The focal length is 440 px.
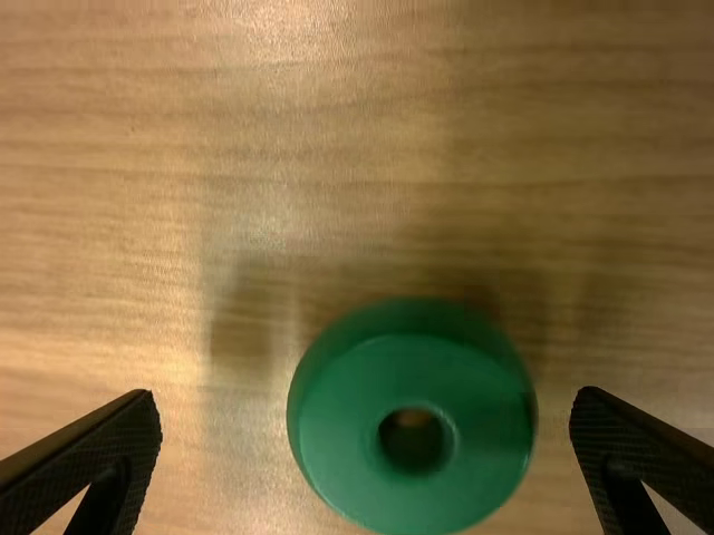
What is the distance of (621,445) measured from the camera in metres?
0.07

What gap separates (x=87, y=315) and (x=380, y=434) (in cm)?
8.0

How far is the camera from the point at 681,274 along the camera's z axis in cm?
9.9

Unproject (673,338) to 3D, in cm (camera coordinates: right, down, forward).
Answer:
(7.4, 1.7, 10.3)

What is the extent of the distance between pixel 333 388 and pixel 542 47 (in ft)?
0.27

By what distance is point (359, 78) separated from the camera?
0.09m

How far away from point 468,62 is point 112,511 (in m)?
0.10

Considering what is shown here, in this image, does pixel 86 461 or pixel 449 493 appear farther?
pixel 449 493

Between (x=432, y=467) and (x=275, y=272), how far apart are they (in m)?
0.06

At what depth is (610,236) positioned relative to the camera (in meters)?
0.10

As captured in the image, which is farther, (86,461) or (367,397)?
(367,397)

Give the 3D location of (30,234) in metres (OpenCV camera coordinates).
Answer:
(-0.082, -0.008, 0.107)

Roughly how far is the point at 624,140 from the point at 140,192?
110 mm

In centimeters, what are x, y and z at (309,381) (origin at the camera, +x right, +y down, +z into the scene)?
(-1.1, 2.5, 9.2)

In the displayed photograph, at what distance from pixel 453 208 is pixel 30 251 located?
0.343ft

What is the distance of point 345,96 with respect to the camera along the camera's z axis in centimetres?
9.5

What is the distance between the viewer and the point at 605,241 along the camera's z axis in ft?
0.32

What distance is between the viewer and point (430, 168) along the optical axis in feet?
0.32

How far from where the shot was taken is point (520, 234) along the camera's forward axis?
0.326 feet

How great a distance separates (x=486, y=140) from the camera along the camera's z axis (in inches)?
3.75
